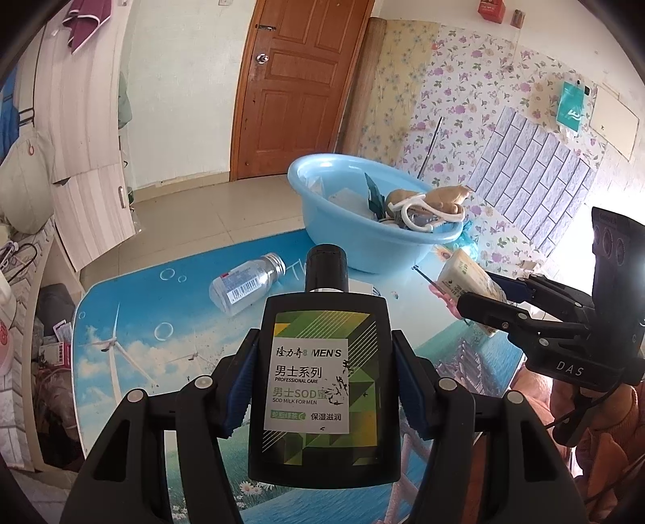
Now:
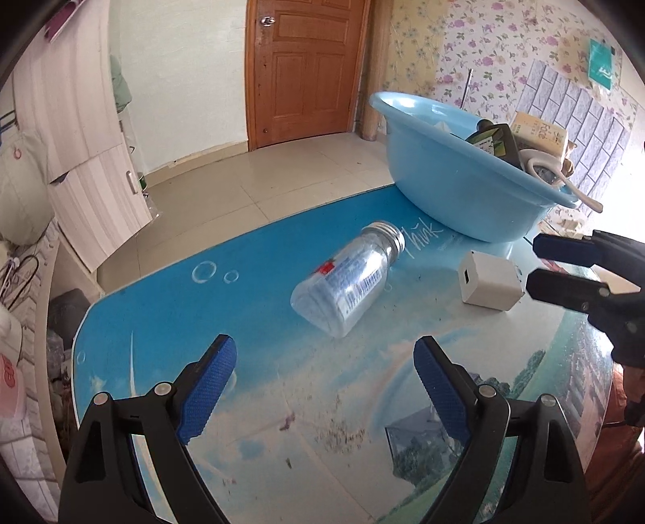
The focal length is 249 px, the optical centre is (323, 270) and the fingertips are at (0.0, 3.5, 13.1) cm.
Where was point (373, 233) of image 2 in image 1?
[261, 260]
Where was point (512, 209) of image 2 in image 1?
[385, 249]
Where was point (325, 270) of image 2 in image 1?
[223, 276]
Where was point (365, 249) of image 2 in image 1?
[250, 267]
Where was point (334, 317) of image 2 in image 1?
[226, 303]
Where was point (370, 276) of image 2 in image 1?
[250, 283]
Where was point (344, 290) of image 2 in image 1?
[232, 288]
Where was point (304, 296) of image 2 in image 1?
[212, 288]
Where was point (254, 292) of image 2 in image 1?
[192, 288]
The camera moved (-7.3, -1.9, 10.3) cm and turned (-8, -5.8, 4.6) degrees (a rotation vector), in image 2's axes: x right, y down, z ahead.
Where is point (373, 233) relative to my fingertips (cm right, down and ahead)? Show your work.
Same point in image 1: (261, 260)
Lens distortion: small
Without the rotation = (261, 260) rotated by (8, 5.8, -4.6) degrees = (285, 229)
Shift in x = 285 - 373 = -88 px
Pixels from centre = 285 - 323 = -38 px
Depth = (focal length * move right - pixels from centre * move ahead) / shift = (249 * (-7.3) - (-38) * 10.3) / (-88) = (-1817.7 - (-391.4)) / (-88) = -1426.3 / (-88) = 16.2 cm
Right of the camera = (x - centre x) * depth / focal length = (373 - 323) * 16.2 / 249 = 3.3 cm
Down from the camera = (y - centre y) * depth / focal length = (233 - 270) * 16.2 / 249 = -2.4 cm
From the fingertips = (right, down, depth) - fingertips = (3.3, -2.4, 16.2) - (0.0, 3.5, 13.1) = (3.3, -5.9, 3.1) cm
Between the fingers? no
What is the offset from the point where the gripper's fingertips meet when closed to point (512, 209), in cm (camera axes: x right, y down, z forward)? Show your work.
Same point in image 1: (385, 249)
Lens distortion: too large to triangulate
Depth: about 15.2 cm
Right of the camera: about 15.1 cm
Down from the camera: about -4.8 cm
From the fingertips = (right, down, depth) - fingertips = (15.1, -4.8, 15.2) - (0.0, 3.5, 13.1) = (15.1, -8.3, 2.1) cm
Between the fingers? no
